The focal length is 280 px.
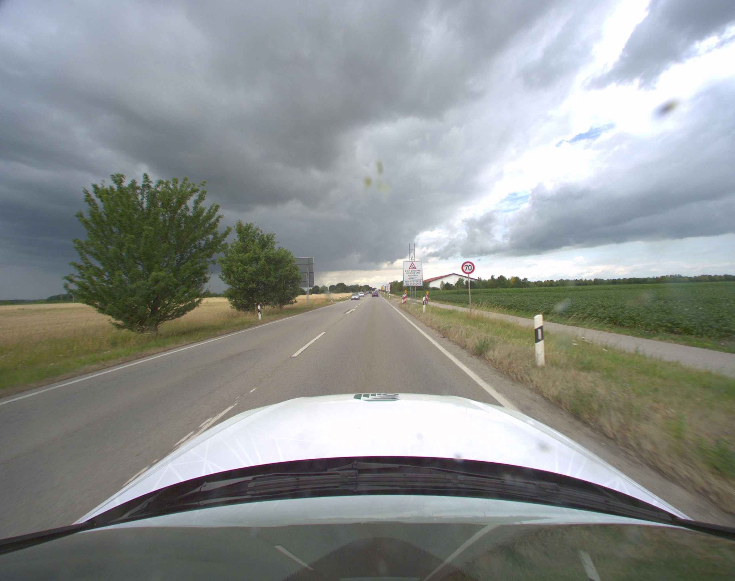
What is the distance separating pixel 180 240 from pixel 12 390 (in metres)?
8.07

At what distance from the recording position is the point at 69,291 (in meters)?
8.56

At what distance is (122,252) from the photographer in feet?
30.8

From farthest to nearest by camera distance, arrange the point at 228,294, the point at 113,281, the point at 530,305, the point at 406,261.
the point at 406,261, the point at 228,294, the point at 530,305, the point at 113,281

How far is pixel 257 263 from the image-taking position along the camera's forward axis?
61.9 feet

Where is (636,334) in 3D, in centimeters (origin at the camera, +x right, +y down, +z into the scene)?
(907, 153, 944)

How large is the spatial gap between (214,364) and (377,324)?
7.28m

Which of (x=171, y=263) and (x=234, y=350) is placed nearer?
(x=234, y=350)

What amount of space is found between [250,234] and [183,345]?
498 inches

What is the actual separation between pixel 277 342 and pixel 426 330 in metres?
5.22

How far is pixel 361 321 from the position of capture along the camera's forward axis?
13718 mm

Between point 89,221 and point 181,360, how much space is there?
7.76 m

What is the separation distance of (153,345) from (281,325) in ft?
17.7

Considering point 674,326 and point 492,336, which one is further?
point 674,326

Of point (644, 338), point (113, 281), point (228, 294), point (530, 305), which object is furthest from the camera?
point (228, 294)

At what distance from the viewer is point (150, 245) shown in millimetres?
10361

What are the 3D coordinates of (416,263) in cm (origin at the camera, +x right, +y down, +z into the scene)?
(450, -256, 2788)

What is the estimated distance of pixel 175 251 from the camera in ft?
38.3

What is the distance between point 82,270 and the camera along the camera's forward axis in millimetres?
9821

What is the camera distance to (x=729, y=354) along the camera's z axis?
646 cm

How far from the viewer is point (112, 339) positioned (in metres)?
10.4

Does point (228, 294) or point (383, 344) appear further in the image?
point (228, 294)

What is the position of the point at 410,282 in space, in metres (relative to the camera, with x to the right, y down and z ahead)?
(3.82, -0.63, 27.87)
